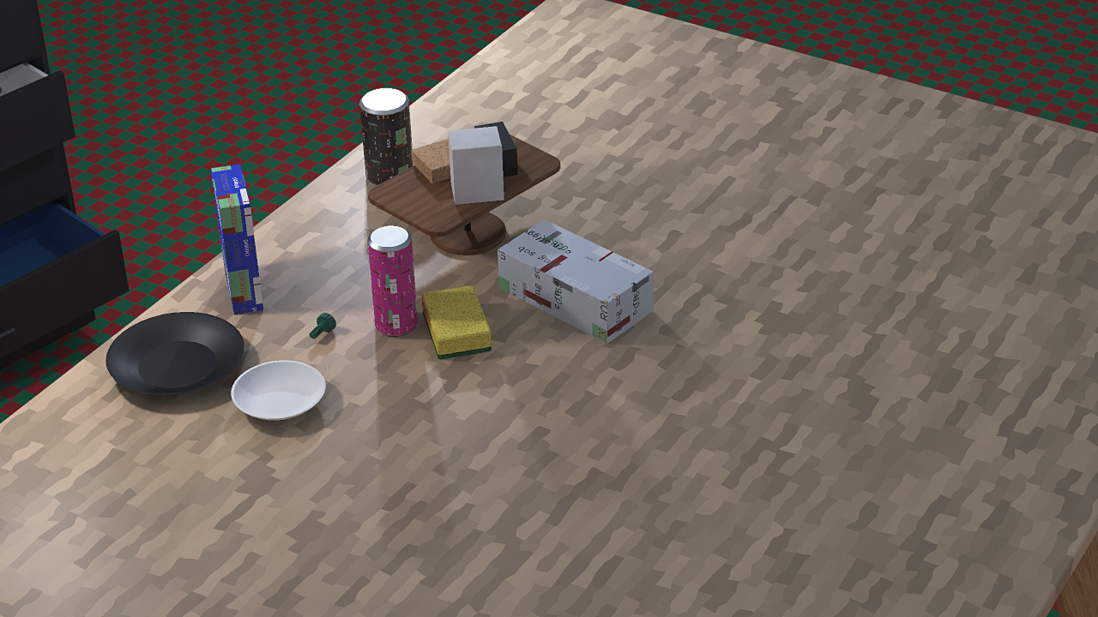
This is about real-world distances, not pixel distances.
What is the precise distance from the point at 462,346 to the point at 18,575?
596 millimetres

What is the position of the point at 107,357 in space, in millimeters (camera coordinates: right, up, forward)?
(-530, -59, 2505)

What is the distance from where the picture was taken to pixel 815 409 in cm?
243.4

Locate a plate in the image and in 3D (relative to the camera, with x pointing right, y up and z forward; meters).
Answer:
(175, 353), at (-0.455, -0.055, 2.539)

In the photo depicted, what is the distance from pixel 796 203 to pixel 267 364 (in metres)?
0.758

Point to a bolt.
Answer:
(323, 325)

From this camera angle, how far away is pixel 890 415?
2.422 m

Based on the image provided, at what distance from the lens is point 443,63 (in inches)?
188.70

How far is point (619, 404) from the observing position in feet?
8.030

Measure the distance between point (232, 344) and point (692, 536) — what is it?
2.090 feet

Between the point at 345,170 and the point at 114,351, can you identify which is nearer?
the point at 114,351

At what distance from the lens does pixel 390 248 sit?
2.485 metres

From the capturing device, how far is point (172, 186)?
4.395 metres

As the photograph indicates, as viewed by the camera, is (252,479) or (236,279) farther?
(236,279)

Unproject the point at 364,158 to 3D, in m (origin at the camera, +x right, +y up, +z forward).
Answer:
(-0.250, 0.204, 2.829)

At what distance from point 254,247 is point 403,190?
0.221m

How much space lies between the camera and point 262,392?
247.4cm

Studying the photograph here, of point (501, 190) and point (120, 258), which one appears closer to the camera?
point (501, 190)

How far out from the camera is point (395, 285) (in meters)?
2.514
